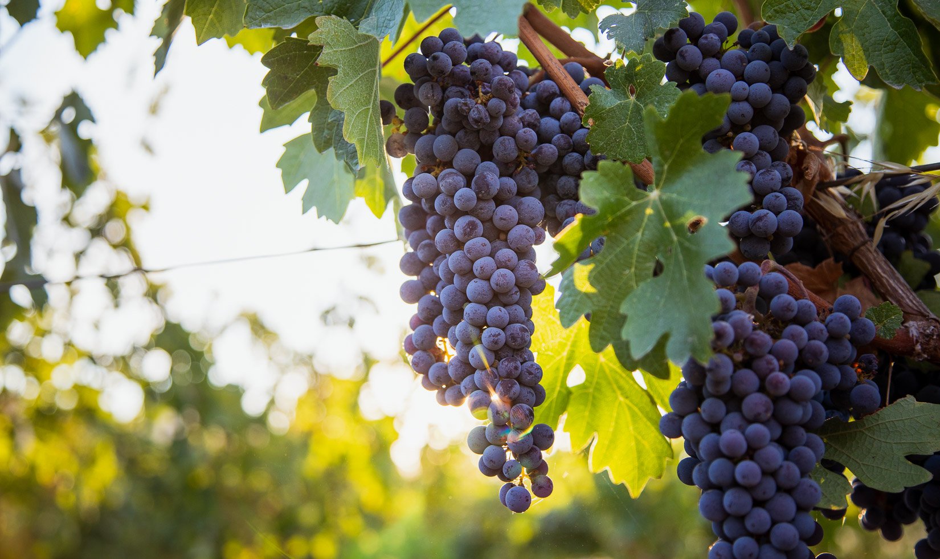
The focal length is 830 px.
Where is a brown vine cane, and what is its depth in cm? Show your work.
Pixel: (569, 85)
Edges: (519, 18), (650, 183)
Size in the image = √((650 − 519)² + (183 − 18)²) = 211 px
Actual size ≈ 10.8 cm
Distance = focal length × actual size / size in the image = 830 × 10.8 / 211 = 42.5 cm
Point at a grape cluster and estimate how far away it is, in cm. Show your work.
Pixel: (477, 247)
Edges: (450, 28), (507, 506)
Size in the image = √((507 − 450)² + (506 − 28)²) = 481 px
Actual size ≈ 23.3 cm
Distance = focal length × actual size / size in the image = 830 × 23.3 / 481 = 40.2 cm
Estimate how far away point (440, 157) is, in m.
0.41
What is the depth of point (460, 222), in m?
0.40
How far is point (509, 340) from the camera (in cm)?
38.2
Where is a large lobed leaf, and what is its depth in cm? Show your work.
Pixel: (654, 236)
Edges: (618, 340), (701, 97)
Size in the image = √((701 − 618)² + (340 − 97)²) = 257 px
Actual size ≈ 10.6 cm
Distance = focal length × actual size / size in the image = 830 × 10.6 / 257 = 34.2 cm
